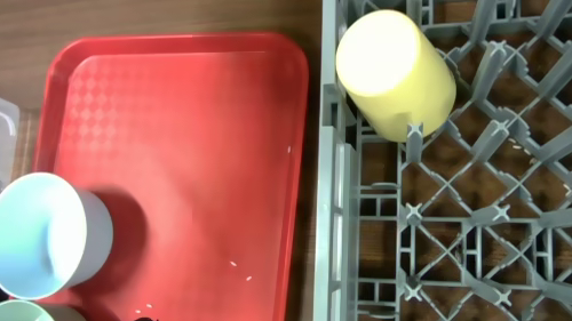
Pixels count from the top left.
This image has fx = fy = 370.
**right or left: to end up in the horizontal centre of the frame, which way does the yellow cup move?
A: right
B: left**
B: left

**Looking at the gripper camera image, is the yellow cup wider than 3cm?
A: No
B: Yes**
B: Yes

